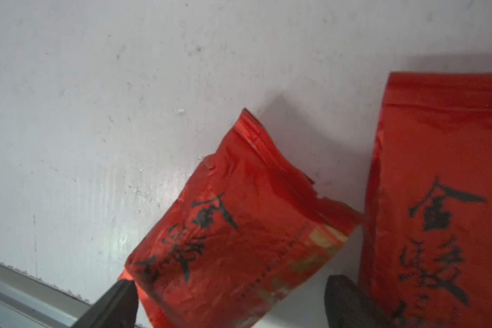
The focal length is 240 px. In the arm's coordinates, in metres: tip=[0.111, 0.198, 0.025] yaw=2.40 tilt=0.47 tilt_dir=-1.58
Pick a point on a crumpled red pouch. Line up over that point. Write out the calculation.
Crumpled red pouch: at (234, 243)
Going straight down, the gripper lands at: (214, 284)
Error right in the image ≈ 0.010 m
Error up in the image ≈ 0.023 m
Image right, in the arm's axes = (cos(yaw), sin(yaw)) = (cos(2.40), sin(2.40)) = (-0.737, 0.675)
Image up, in the arm's axes = (-sin(yaw), cos(yaw)) = (-0.675, -0.737)
Move = error right · image right + error up · image up = 0.010 · (-0.737, 0.675) + 0.023 · (-0.675, -0.737) = (-0.023, -0.010) m
New position = tip + move = (0.111, 0.198) + (-0.023, -0.010) = (0.088, 0.188) m
Distance to move = √((-0.023)² + (-0.010)²) = 0.025 m
Lined up to begin with (within 0.02 m)? 0.025 ≥ 0.02, so no
